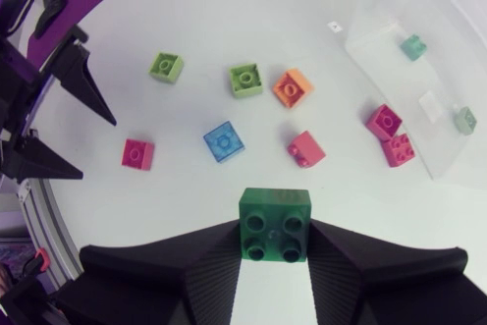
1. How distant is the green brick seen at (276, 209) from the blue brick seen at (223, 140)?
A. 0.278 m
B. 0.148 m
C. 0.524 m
B. 0.148 m
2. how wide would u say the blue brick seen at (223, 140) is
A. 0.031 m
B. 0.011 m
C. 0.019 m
A. 0.031 m
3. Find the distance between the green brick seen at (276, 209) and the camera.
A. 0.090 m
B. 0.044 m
A. 0.090 m
